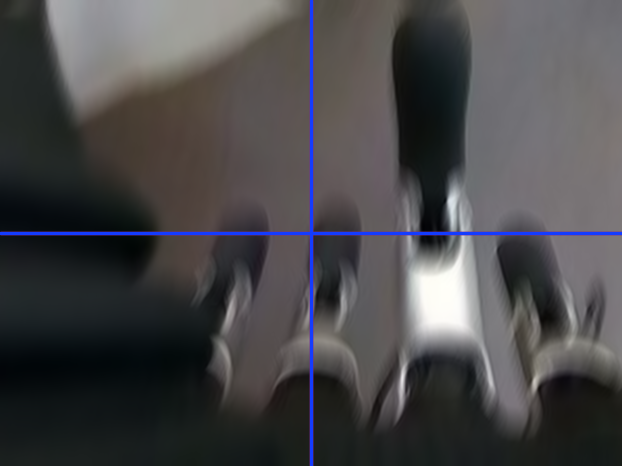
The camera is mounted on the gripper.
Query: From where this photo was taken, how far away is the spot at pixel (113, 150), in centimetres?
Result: 67.1
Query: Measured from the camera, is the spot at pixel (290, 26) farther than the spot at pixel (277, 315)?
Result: no
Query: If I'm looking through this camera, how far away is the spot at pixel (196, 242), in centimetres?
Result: 70.9
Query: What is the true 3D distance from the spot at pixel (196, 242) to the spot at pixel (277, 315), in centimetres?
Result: 11.8
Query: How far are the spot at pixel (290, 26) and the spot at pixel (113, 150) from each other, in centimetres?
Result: 22.7
